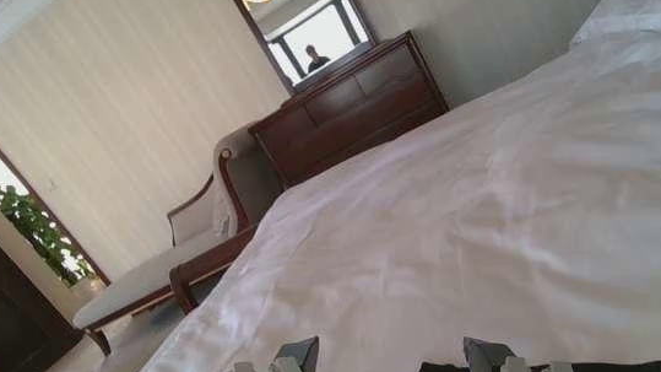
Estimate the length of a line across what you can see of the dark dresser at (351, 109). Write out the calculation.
Real size: about 112.5 cm
Endpoints: (267, 153), (429, 70)
Apparent size = sqrt((429 - 267)^2 + (153 - 70)^2) = 182 px
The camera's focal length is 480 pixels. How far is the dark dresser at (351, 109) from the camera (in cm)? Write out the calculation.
Depth = focal length * real size / apparent size = 480 * 112.5 / 182 = 296.7 cm
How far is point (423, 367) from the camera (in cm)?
41.6
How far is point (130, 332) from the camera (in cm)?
388.3
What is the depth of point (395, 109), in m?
2.886
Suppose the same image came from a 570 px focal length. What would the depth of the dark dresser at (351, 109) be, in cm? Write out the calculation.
Depth = focal length * real size / apparent size = 570 * 112.5 / 182 = 352.3 cm
